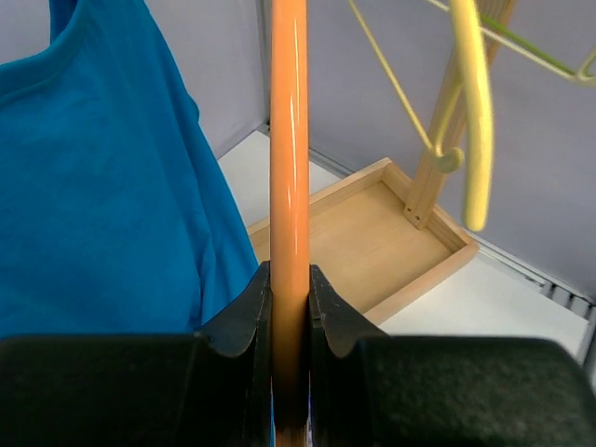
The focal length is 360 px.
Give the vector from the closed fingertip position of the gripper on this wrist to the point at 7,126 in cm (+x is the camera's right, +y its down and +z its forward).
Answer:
(-15.4, -7.3, 4.3)

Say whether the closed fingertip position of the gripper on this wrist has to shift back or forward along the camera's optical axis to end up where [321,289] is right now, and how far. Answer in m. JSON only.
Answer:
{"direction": "back", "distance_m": 0.037}

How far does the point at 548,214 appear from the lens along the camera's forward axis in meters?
0.57

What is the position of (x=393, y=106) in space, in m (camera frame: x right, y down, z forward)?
(0.162, -0.208, 0.625)

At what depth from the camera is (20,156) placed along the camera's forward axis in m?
0.20

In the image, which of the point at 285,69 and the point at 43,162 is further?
the point at 43,162

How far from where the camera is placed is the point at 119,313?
0.901 ft

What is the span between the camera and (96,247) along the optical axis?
256mm

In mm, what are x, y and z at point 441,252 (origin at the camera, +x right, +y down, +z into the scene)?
(247, 45, 628)

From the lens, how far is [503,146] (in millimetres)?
544

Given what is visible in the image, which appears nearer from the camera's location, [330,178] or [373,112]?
[373,112]

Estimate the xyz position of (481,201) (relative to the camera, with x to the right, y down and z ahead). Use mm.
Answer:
(81, -11, 159)

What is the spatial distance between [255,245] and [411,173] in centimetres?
32.5

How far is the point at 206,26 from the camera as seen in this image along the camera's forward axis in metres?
0.58

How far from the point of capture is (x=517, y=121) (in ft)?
1.66

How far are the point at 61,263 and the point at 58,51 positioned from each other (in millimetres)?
132

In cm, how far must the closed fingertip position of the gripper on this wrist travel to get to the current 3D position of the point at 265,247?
48.2

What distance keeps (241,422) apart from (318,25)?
0.67 meters

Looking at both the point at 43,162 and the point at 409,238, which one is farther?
the point at 409,238

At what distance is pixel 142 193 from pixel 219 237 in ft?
0.40

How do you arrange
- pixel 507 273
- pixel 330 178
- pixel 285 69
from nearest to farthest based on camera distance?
pixel 285 69 < pixel 507 273 < pixel 330 178

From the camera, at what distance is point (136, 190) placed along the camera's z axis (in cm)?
31.3

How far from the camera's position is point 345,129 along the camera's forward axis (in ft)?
2.42

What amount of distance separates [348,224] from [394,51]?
0.957 feet

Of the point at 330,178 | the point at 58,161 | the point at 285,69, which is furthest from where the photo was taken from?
the point at 330,178

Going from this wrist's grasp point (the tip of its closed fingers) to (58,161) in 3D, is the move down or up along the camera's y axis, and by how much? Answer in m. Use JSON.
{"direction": "up", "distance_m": 0.060}

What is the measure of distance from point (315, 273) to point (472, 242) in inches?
20.95
